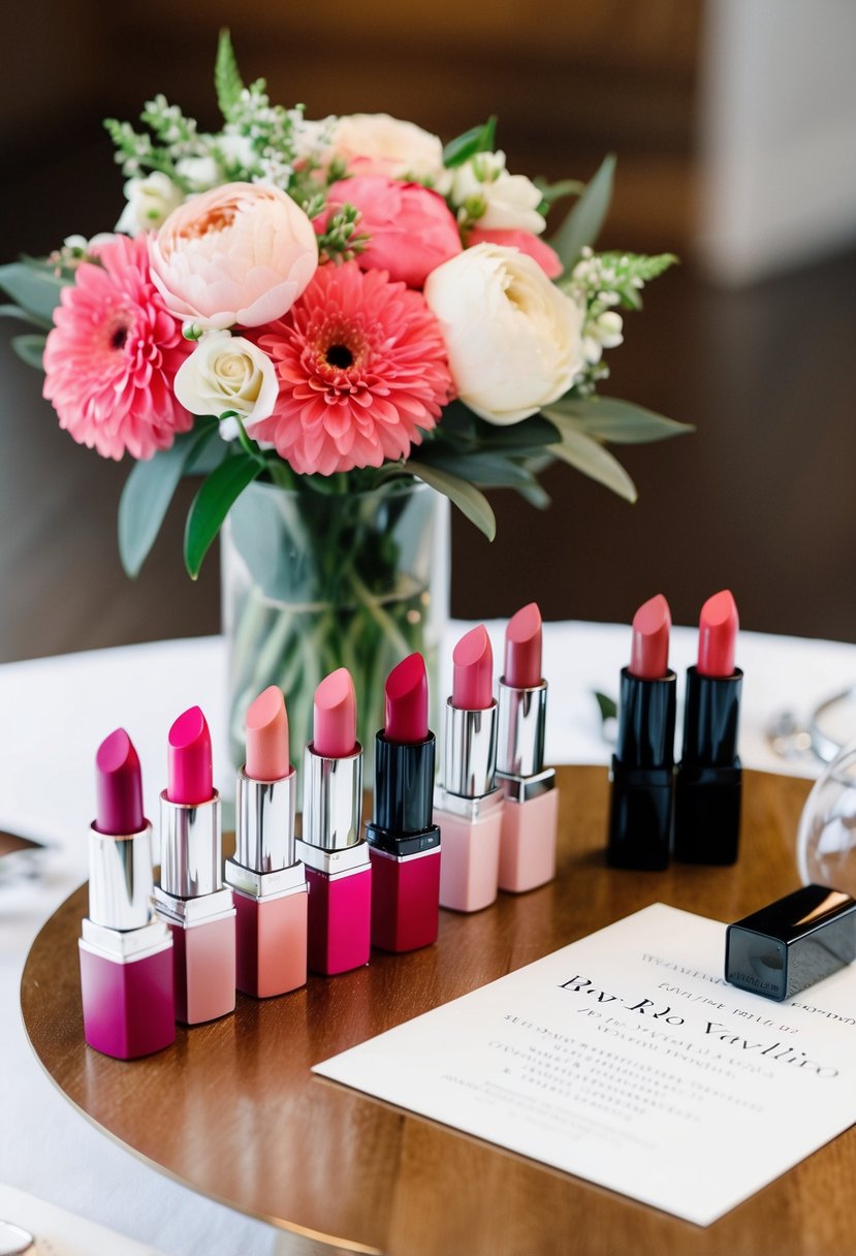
Depth estimate for the black lipstick tube at x=641, y=773, please.
[A] 1.327 metres [B] 0.743 metres
[B] 0.743 metres
please estimate depth for the pink ombre lipstick case at x=123, y=919
[A] 0.410 metres [B] 0.182 metres [C] 0.616 metres [D] 0.273 metres
[C] 0.616 metres
How far into the scene is the silver lipstick tube at x=522, y=743, counting from the camera?
[A] 0.167 metres [B] 0.719 metres [C] 0.346 metres
[B] 0.719 metres
What's the 3D distance the black lipstick tube at x=641, y=773 to the clear glass vase at x=331, y=595?
[A] 0.073 metres [B] 0.129 metres
[B] 0.129 metres
Quick one: depth of the clear glass vase?
[A] 0.263 metres [B] 0.791 metres [C] 0.152 metres [D] 0.456 metres
[B] 0.791 metres
How far away from the viewer does the point at x=539, y=920 sit?
[A] 1.011 metres [B] 0.500 metres [C] 0.711 metres [D] 1.438 metres
[C] 0.711 metres
Distance from camera to the point at x=715, y=703: does it exceed 0.5 metres?
[A] Yes [B] No
[A] Yes
